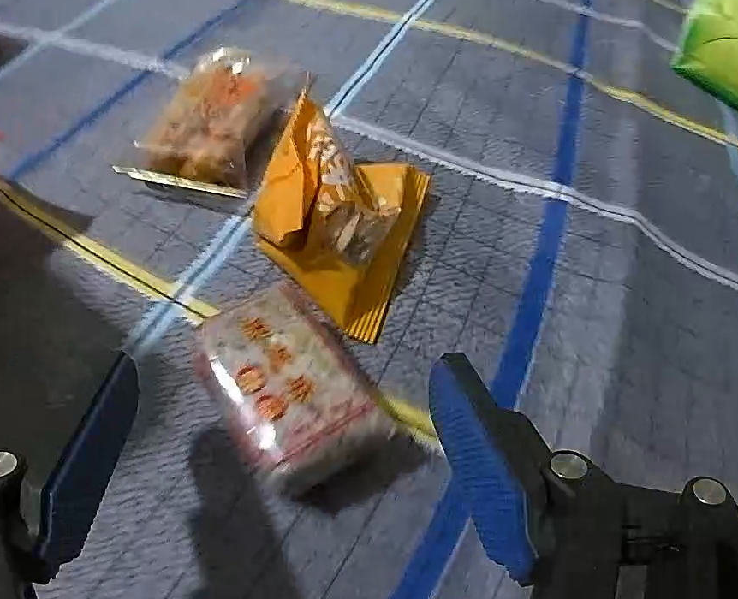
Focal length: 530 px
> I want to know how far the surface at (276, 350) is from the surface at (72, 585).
Roughly 8.5 cm.
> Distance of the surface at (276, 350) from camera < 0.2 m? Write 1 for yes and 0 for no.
1
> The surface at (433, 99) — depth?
Somewhere near 23.3 cm.
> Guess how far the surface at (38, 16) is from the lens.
Approximately 28.5 cm.
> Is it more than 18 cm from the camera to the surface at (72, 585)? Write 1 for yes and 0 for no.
0
